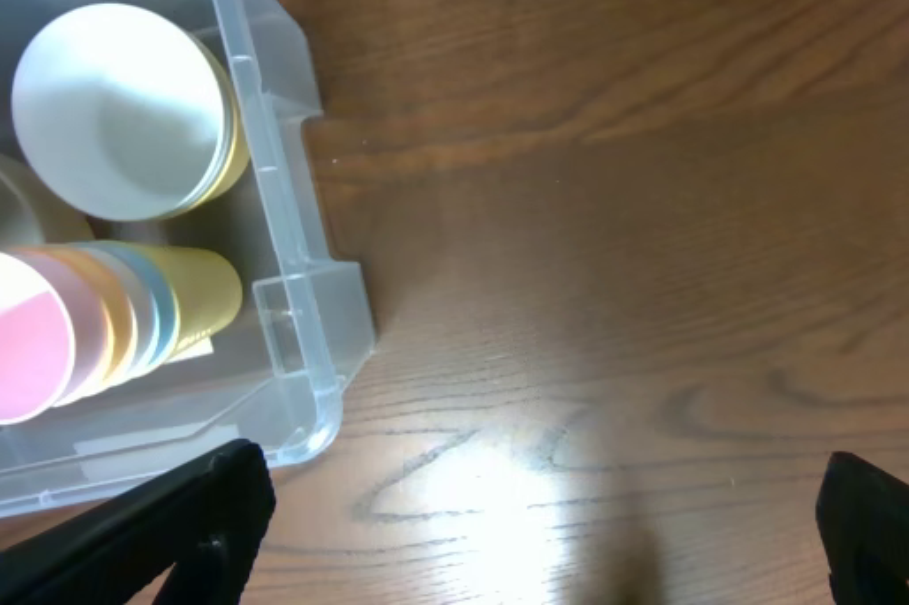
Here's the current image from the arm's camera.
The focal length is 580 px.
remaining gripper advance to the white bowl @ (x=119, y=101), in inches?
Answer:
About 10.9 inches.
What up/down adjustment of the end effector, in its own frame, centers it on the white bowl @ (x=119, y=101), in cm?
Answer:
The up/down move of the end effector in its own frame that lines it up with the white bowl @ (x=119, y=101) is 3.0 centimeters up.
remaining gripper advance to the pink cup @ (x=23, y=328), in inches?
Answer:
About 5.5 inches.
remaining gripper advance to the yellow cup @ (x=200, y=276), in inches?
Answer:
About 9.5 inches.
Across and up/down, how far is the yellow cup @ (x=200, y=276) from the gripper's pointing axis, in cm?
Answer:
Shift 20.4 centimeters to the left and 6.8 centimeters down.
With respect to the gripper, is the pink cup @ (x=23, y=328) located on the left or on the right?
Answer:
I'd say left.
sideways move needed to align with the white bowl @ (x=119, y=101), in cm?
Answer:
Close to 24.9 centimeters to the left.
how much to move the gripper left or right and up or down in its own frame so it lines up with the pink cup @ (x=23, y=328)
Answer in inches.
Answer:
The alignment correction needed for the pink cup @ (x=23, y=328) in the gripper's own frame is 8.6 inches to the left and 1.8 inches down.
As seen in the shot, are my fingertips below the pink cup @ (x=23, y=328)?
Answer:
Yes.
